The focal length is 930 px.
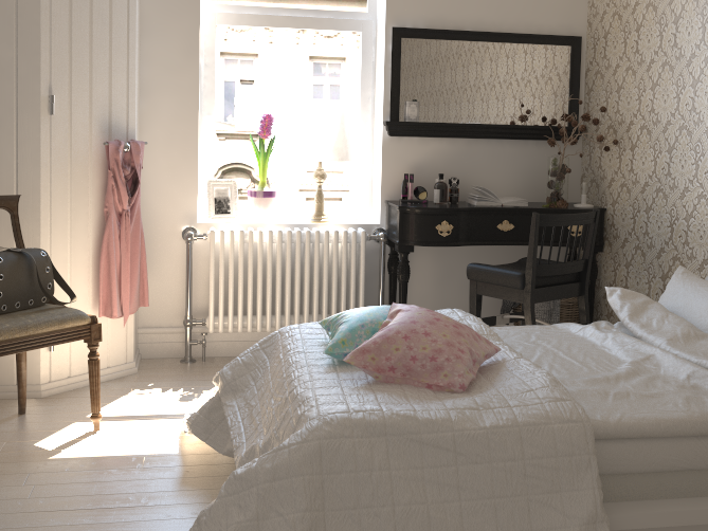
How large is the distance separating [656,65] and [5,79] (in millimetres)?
2878

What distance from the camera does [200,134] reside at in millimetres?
5006

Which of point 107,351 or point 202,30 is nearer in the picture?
point 107,351

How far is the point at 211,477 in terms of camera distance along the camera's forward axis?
3274 mm

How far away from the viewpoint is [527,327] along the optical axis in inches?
137

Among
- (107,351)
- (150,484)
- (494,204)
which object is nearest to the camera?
(150,484)

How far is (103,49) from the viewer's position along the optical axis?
166 inches

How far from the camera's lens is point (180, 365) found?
474 cm

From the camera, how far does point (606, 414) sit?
243 centimetres

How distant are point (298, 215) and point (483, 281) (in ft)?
4.29

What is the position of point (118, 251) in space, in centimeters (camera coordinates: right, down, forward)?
(-108, -7, 435)

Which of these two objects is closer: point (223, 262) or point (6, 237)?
point (6, 237)

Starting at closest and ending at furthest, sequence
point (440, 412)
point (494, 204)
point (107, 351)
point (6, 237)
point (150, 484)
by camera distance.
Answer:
point (440, 412) < point (150, 484) < point (6, 237) < point (107, 351) < point (494, 204)

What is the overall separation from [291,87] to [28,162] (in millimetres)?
1548

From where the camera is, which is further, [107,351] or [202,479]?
[107,351]

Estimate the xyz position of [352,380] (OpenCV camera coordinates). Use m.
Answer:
(0.00, 0.32, 2.63)

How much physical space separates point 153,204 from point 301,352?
6.83 feet

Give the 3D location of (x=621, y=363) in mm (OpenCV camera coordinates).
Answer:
(848, 309, 2953)

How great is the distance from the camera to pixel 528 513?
2.24 metres

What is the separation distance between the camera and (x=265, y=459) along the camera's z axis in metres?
2.23

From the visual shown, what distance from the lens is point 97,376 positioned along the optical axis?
12.2 feet

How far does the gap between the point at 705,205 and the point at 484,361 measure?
162 cm

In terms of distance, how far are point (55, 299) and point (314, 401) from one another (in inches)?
63.1
